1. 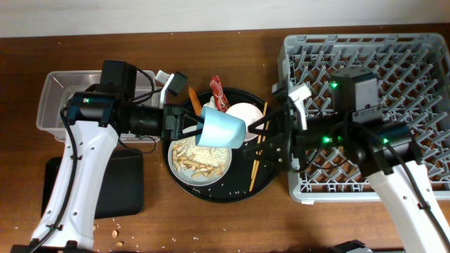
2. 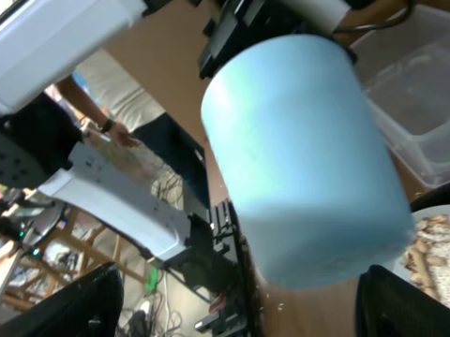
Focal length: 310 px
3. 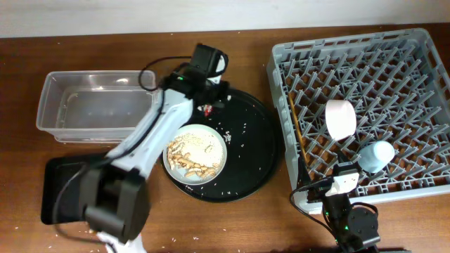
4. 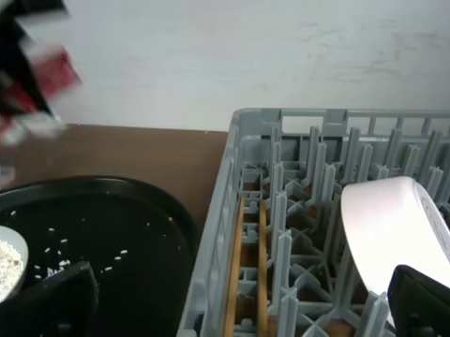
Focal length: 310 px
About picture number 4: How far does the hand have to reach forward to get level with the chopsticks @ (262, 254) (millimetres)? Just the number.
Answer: 182
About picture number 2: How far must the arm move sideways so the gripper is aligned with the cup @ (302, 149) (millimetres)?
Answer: right 23
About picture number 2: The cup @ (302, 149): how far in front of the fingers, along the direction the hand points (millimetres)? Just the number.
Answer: 30
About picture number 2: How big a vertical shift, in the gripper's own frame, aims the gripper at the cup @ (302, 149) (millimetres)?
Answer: up 32
